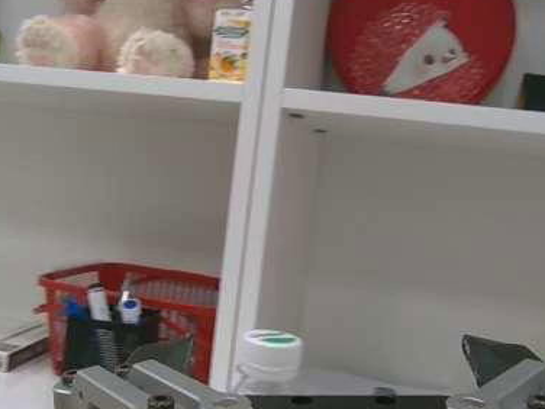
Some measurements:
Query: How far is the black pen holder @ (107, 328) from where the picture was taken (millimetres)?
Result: Approximately 549 mm.
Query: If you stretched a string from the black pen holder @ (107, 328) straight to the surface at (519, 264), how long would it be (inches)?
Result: Approximately 19.4 in.
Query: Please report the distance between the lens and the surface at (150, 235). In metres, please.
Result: Approximately 0.822 m.
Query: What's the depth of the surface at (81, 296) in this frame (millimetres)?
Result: Approximately 639 mm.
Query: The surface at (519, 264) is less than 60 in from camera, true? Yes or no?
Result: Yes.
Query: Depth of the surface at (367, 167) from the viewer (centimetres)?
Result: Approximately 74.4 cm.
